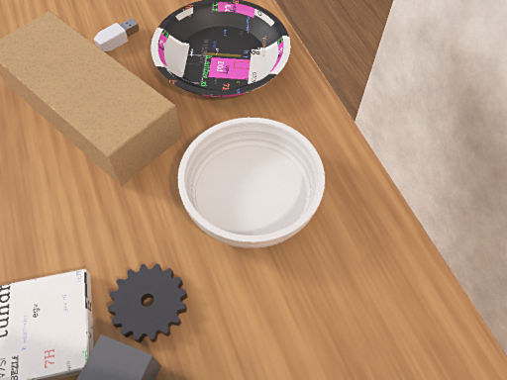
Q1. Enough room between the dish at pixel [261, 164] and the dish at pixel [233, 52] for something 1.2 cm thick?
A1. Yes

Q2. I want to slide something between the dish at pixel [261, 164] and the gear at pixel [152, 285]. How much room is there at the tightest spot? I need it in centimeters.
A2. 2.6 cm

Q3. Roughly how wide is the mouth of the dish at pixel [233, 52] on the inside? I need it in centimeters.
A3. 8.8 cm

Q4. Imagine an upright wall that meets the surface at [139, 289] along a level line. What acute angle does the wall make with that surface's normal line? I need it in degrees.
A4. 1 deg

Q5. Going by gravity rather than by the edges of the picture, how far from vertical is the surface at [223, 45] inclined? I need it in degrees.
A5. 90 deg

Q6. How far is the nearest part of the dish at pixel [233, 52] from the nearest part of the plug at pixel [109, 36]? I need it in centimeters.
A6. 2.2 cm

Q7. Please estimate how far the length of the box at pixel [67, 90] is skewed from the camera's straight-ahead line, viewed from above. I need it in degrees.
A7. 49 deg

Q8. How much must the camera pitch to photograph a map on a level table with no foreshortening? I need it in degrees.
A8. 31 deg

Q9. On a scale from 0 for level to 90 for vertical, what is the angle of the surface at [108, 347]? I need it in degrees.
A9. 0 deg

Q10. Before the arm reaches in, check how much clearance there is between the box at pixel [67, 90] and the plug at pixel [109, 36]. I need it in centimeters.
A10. 1.4 cm

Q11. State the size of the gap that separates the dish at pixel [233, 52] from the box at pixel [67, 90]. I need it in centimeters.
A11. 2.0 cm

